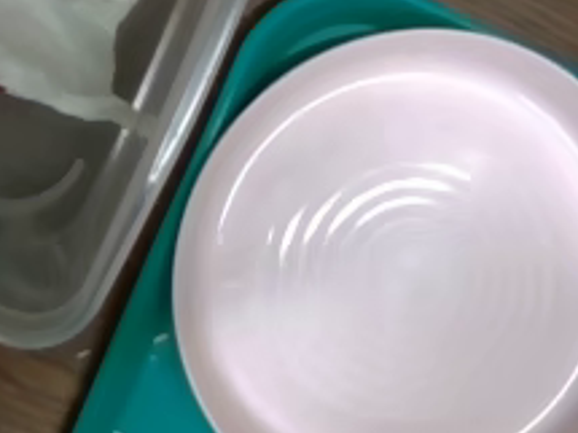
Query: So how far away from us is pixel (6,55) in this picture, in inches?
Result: 10.4
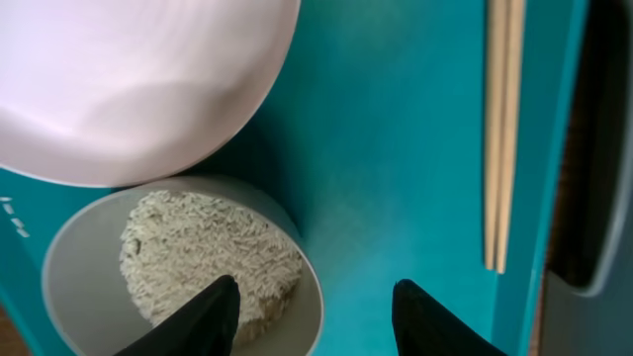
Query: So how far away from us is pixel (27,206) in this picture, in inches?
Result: 6.9
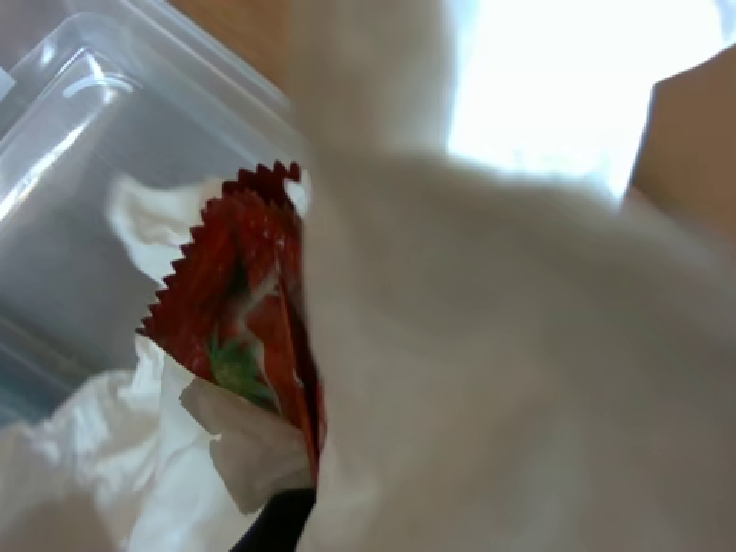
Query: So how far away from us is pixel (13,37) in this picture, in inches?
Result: 10.8
